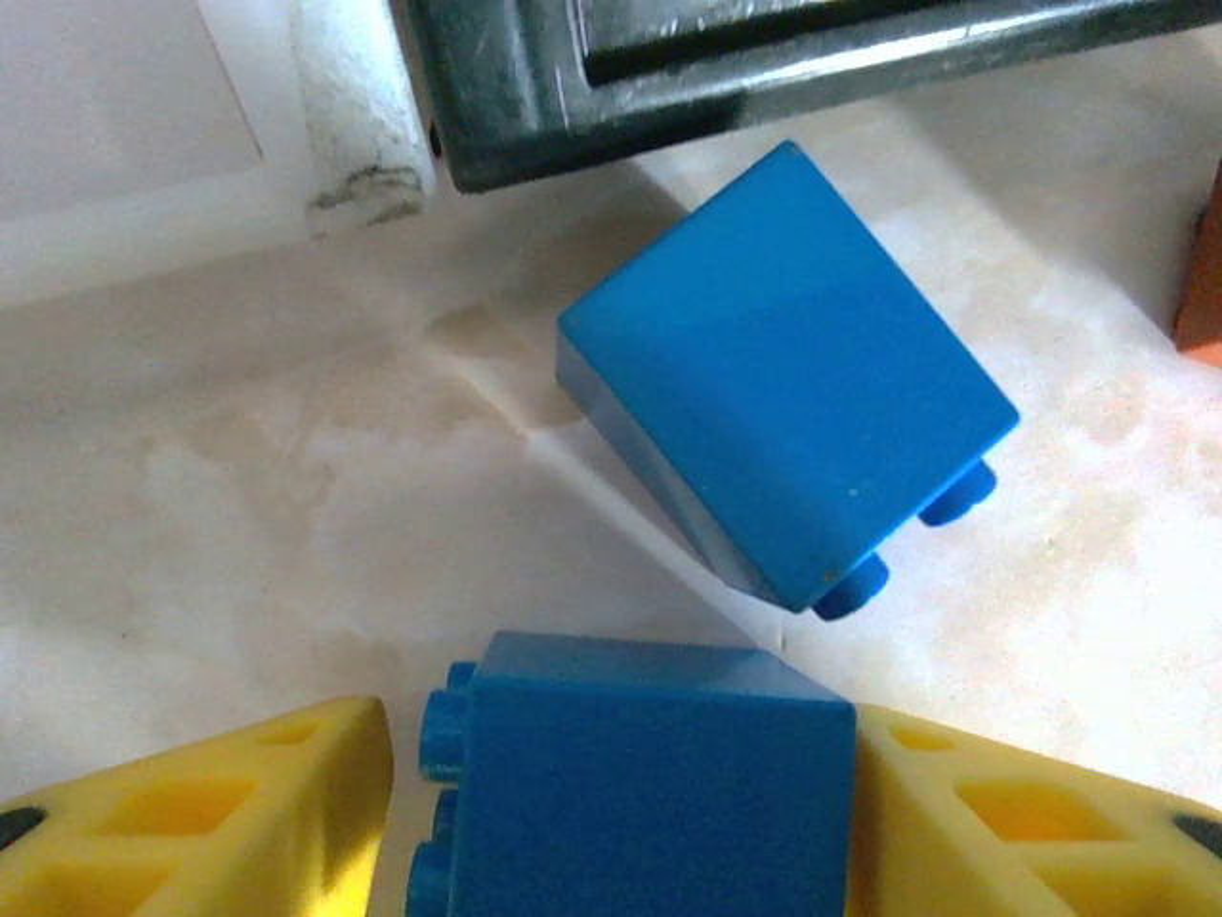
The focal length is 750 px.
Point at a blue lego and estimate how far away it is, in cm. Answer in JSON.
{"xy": [659, 812], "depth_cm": 7.1}
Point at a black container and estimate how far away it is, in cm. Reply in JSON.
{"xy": [764, 58], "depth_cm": 7.7}
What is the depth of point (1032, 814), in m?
0.071
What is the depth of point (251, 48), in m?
0.065
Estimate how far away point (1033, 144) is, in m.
0.113
